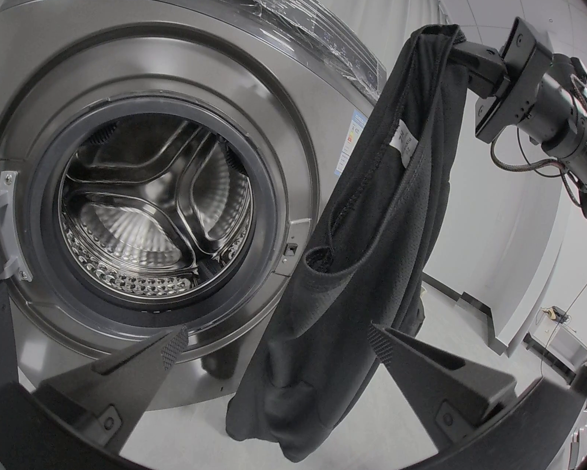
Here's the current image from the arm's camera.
- how far away is the spot at [255, 179] from the camera in this shot
(A) 0.693m (B) 1.178m (C) 0.240m (D) 0.408m
- (C) 0.240m
- distance from camera to the spot at [224, 114]?
(A) 0.367m (B) 0.182m
- (B) 0.182m
- What's the camera depth reading for the spot at [102, 162]?
(A) 0.429m (B) 0.630m (C) 0.291m (D) 0.927m
- (C) 0.291m
- How far back from the lens is the spot at [254, 262]?
(A) 0.160m (B) 0.308m
- (B) 0.308m
- how far is it the spot at [102, 162] to the spot at [324, 147]
(A) 0.327m (B) 0.480m
- (B) 0.480m
